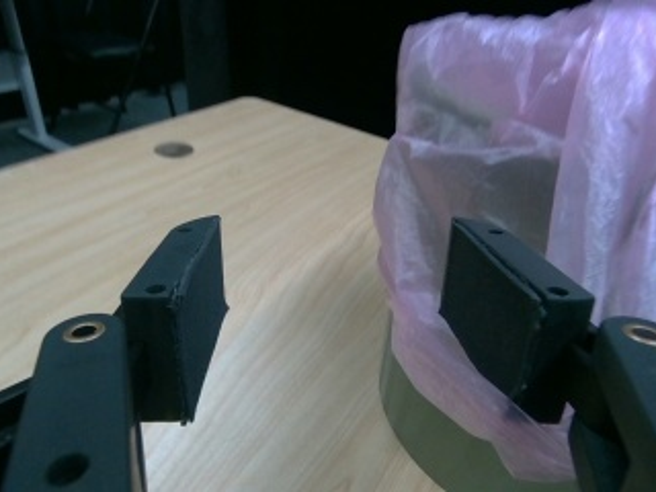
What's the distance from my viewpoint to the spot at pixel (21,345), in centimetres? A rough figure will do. I'd say 28 cm.
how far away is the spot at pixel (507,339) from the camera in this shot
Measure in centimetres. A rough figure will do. Somewhere near 8 cm.
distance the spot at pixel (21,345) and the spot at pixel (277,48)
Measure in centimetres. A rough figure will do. The distance is about 139 cm.
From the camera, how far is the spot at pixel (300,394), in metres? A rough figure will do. About 0.28 m.
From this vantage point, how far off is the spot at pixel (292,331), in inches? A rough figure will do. Maybe 13 in.
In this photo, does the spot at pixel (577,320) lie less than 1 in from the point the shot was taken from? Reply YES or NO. NO
